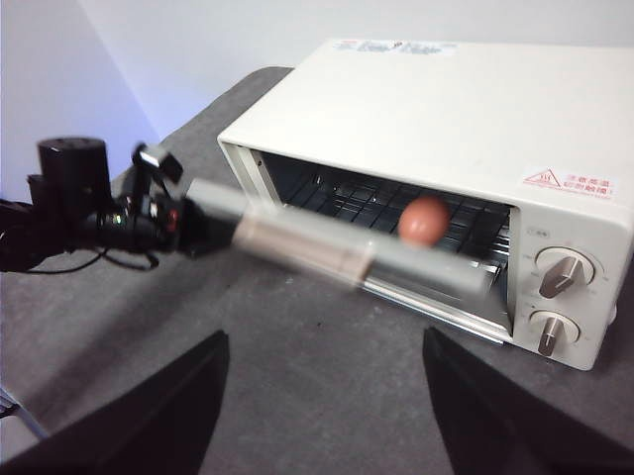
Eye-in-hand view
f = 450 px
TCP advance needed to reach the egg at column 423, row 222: 299 millimetres
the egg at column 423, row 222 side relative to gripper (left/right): Right
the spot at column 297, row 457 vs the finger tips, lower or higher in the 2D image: Lower
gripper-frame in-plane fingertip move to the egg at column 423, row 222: Right 94 millimetres; down 70 millimetres
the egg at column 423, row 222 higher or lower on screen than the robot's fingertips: Higher
